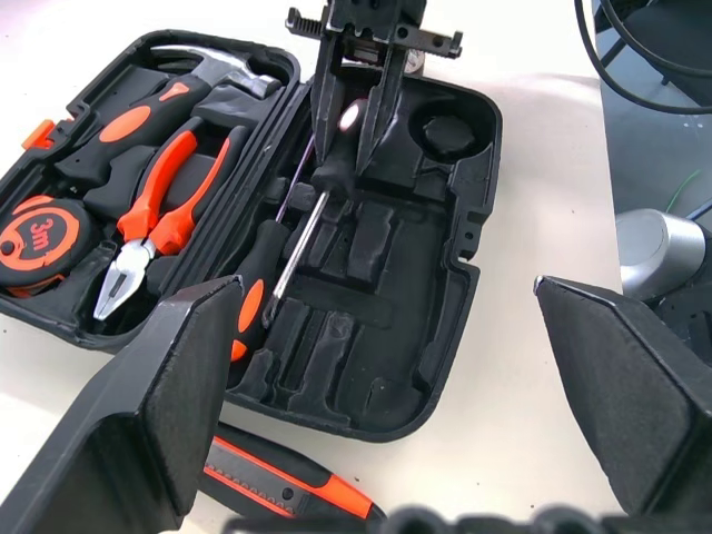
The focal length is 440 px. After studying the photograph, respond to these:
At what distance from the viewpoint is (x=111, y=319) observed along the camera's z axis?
0.755ft

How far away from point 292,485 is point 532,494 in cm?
11.5

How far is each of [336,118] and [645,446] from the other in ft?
0.80

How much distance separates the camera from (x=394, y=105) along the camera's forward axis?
0.838 ft

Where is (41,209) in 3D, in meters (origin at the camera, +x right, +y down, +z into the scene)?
(-0.187, -0.037, 0.256)

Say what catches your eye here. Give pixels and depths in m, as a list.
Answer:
- long screwdriver (297, 245): 0.253 m

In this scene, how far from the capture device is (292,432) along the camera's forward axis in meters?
0.23

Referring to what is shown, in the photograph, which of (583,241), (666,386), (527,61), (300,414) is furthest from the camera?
(527,61)

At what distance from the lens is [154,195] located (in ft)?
0.87

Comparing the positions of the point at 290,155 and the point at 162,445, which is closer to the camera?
the point at 162,445

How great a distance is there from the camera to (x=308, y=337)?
0.766ft

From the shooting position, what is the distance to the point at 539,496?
0.21 metres

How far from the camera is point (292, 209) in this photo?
26.5cm

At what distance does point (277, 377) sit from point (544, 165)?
23.5cm

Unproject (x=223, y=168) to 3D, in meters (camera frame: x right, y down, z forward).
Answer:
(-0.084, -0.065, 0.273)

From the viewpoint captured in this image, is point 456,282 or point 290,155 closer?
point 456,282

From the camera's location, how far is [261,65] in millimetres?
328

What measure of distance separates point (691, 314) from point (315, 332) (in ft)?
0.95
